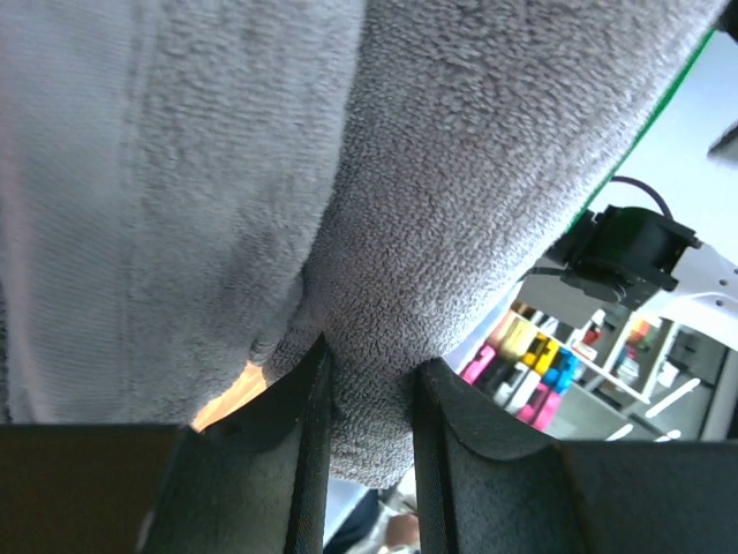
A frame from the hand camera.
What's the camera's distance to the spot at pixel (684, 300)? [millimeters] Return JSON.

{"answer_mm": 380}

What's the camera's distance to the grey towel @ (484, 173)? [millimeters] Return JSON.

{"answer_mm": 102}

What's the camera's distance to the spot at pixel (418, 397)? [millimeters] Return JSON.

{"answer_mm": 101}

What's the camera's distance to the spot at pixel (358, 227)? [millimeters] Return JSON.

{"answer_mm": 115}

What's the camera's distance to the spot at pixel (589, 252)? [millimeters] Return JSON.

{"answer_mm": 414}

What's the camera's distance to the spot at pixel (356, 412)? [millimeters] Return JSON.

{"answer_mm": 128}

